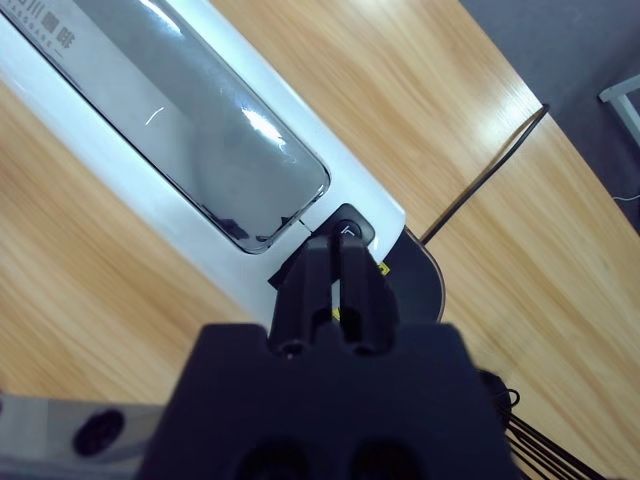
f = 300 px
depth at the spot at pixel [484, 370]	37.7 cm
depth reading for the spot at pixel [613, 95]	120.7 cm
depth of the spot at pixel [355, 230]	13.3 cm
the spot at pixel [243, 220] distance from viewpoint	12.5 cm
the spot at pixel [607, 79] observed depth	128.0 cm
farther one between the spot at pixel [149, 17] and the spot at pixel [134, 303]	the spot at pixel [134, 303]
